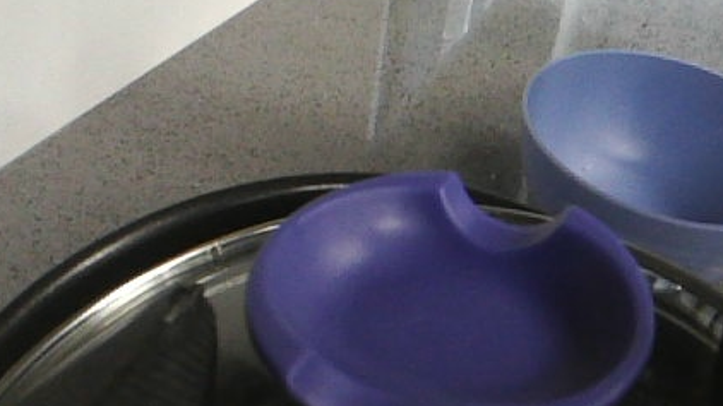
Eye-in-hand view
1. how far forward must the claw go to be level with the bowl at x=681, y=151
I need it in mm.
350 mm.
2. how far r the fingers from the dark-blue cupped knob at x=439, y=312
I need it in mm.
19 mm.
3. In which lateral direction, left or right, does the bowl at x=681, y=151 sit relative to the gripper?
Right.
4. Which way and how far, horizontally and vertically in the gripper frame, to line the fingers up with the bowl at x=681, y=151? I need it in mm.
Right 125 mm and down 123 mm.
